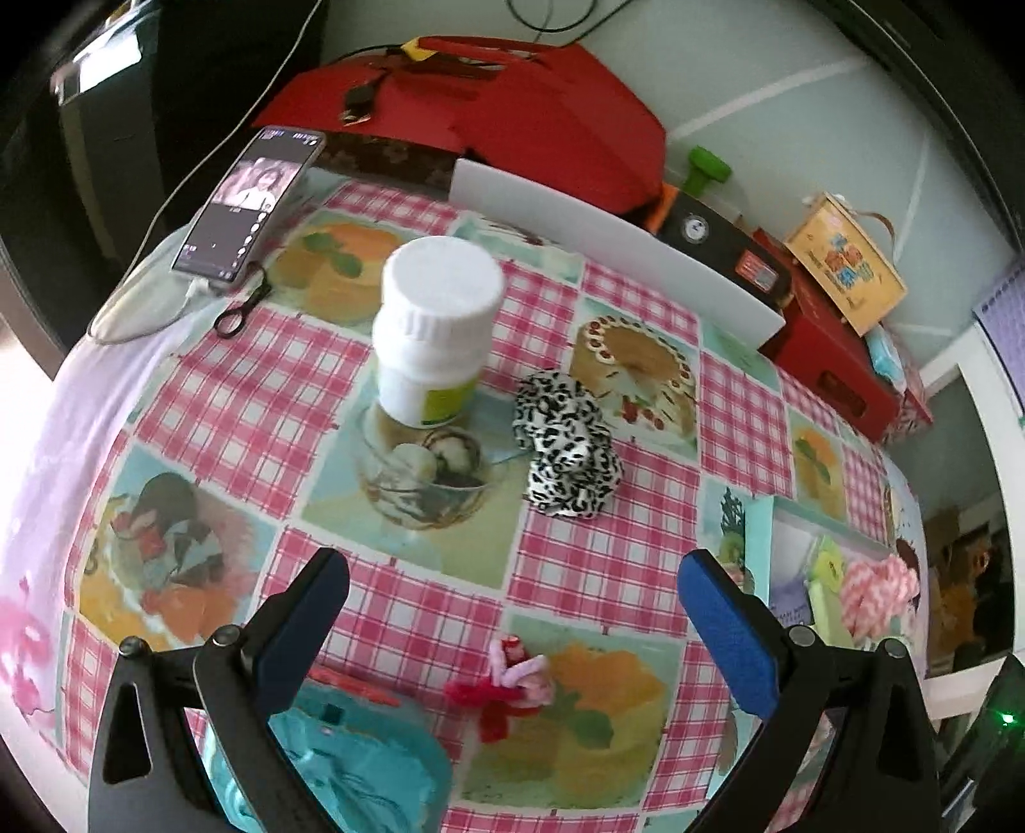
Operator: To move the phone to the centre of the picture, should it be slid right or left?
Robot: right
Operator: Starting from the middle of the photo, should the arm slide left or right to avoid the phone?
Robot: right
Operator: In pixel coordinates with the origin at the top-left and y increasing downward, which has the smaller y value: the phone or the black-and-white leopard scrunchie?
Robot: the phone
